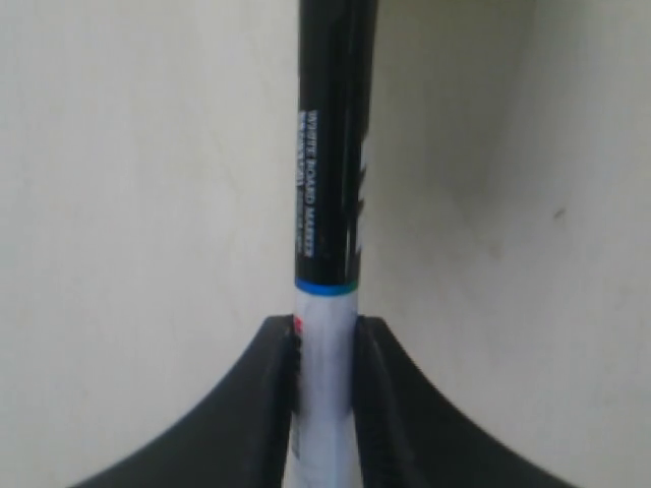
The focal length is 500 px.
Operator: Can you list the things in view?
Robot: A marker, two dark gripper fingers, a pale surface
Operator: Now determine: the marker near x=332, y=184 or point x=34, y=433, which is farther from the camera? Answer in a sentence.
Robot: That's point x=34, y=433.
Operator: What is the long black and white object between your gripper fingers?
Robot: It is a whiteboard marker.
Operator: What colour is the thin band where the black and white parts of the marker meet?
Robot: The thin band is mostly blue.
